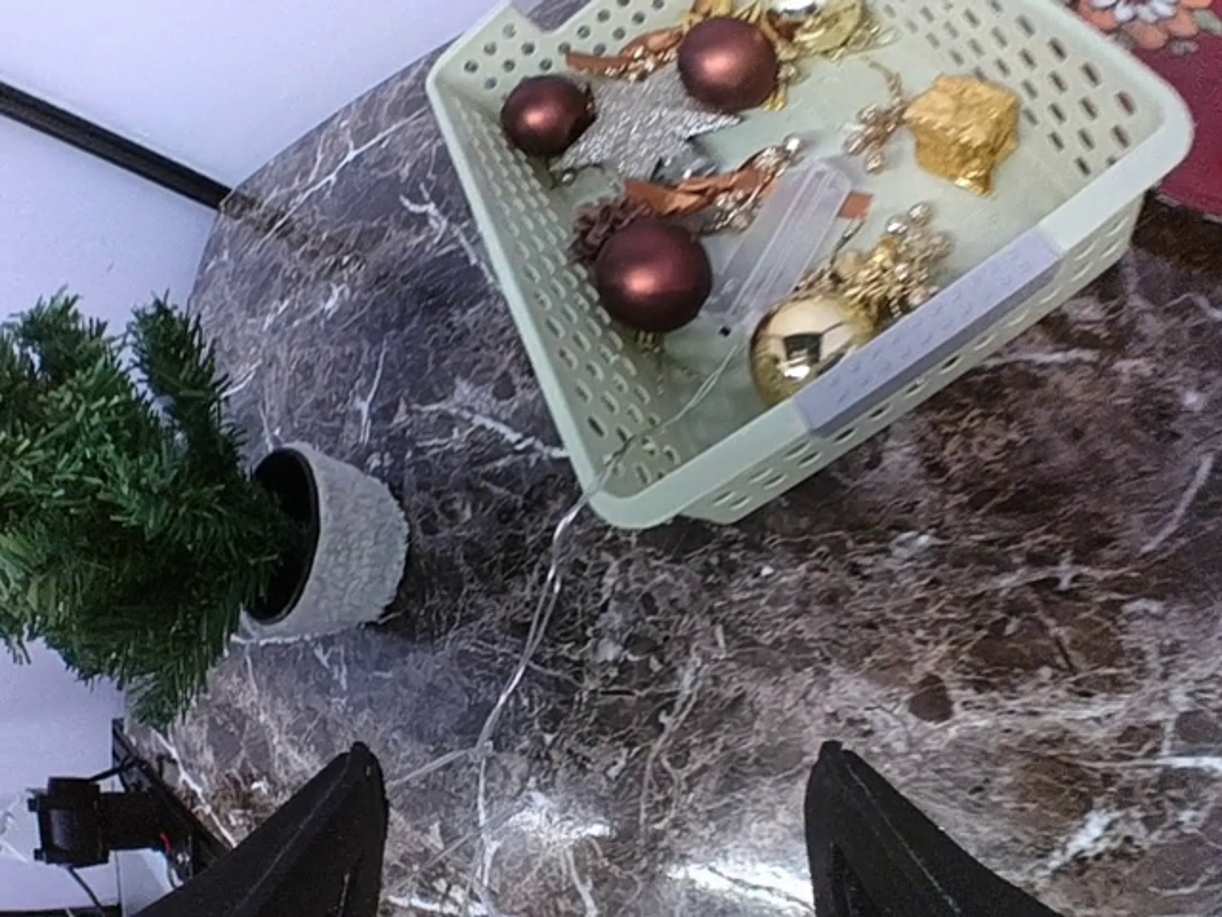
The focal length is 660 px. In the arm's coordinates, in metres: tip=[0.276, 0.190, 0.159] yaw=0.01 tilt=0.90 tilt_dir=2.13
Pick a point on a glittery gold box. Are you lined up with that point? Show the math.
Glittery gold box: pixel (965, 123)
Spot straight below the gripper: (826, 702)
Offset right in the picture ~ 0.088 m
Offset up in the picture ~ 0.192 m
Picture right, in the arm's axes = (cos(yaw), sin(yaw)) = (cos(0.01), sin(0.01)) = (1.000, 0.010)
Picture up, in the arm's axes = (-sin(yaw), cos(yaw)) = (-0.010, 1.000)
Move = offset right * picture right + offset up * picture up = 0.088 * (1.000, 0.010) + 0.192 * (-0.010, 1.000) = (0.086, 0.193) m
Goal = tip + move = (0.276, 0.190) + (0.086, 0.193) = (0.362, 0.383) m
Length of the move = sqrt(0.086**2 + 0.193**2) = 0.211 m
Lined up (within 0.02 m)? 0.211 >= 0.02, so no
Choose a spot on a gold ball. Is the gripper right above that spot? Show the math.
Gold ball: pixel (808, 333)
Spot straight below the gripper: (826, 702)
Offset right in the picture ~ 0.014 m, ignoring height (the point only appears left of the landing spot because of the viewpoint)
Offset up in the picture ~ 0.120 m
Picture right, in the arm's axes = (cos(yaw), sin(yaw)) = (cos(0.01), sin(0.01)) = (1.000, 0.010)
Picture up, in the arm's axes = (-sin(yaw), cos(yaw)) = (-0.010, 1.000)
Move = offset right * picture right + offset up * picture up = 0.014 * (1.000, 0.010) + 0.120 * (-0.010, 1.000) = (0.013, 0.120) m
Goal = tip + move = (0.276, 0.190) + (0.013, 0.120) = (0.289, 0.310) m
Length of the move = sqrt(0.013**2 + 0.120**2) = 0.121 m
Lined up (within 0.02 m)? 0.121 >= 0.02, so no
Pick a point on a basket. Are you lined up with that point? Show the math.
Basket: pixel (1104, 125)
Spot straight below the gripper: (826, 702)
Offset right in the picture ~ 0.132 m
Offset up in the picture ~ 0.164 m
Picture right, in the arm's axes = (cos(yaw), sin(yaw)) = (cos(0.01), sin(0.01)) = (1.000, 0.010)
Picture up, in the arm's axes = (-sin(yaw), cos(yaw)) = (-0.010, 1.000)
Move = offset right * picture right + offset up * picture up = 0.132 * (1.000, 0.010) + 0.164 * (-0.010, 1.000) = (0.130, 0.165) m
Goal = tip + move = (0.276, 0.190) + (0.130, 0.165) = (0.406, 0.355) m
Length of the move = sqrt(0.130**2 + 0.165**2) = 0.210 m
Lined up (within 0.02 m)? 0.210 >= 0.02, so no
